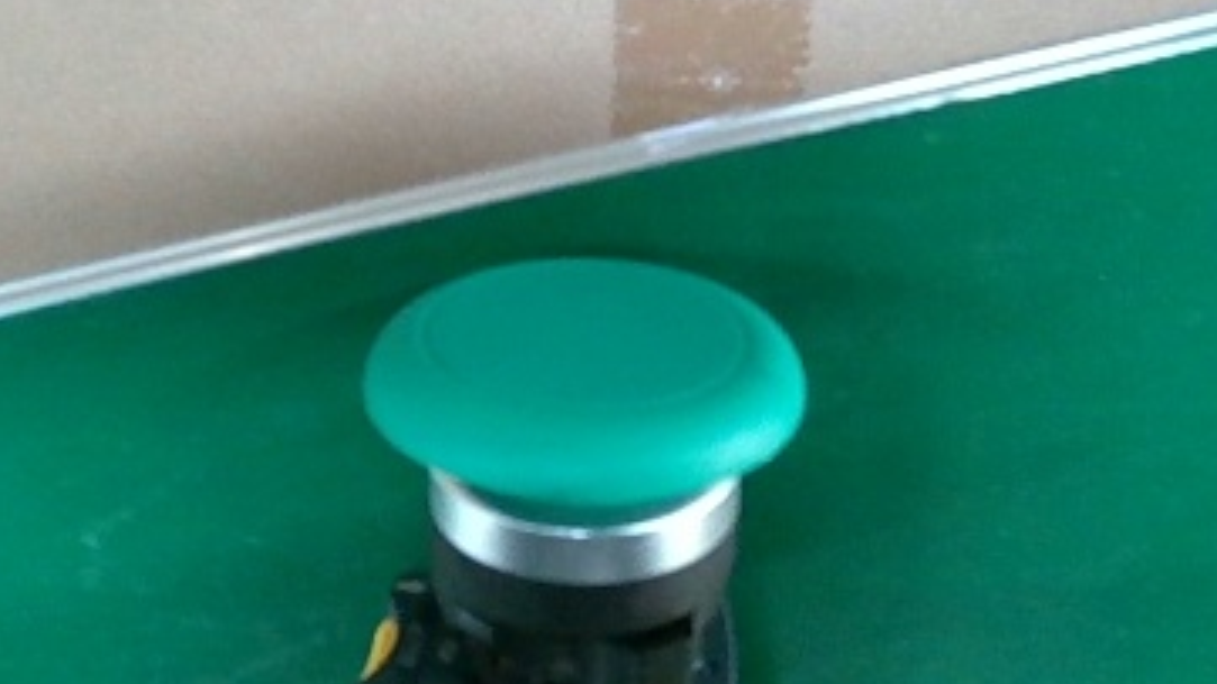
is the green-capped button @ [574, 385] thinner than 2 centimetres across
(Y/N)
N
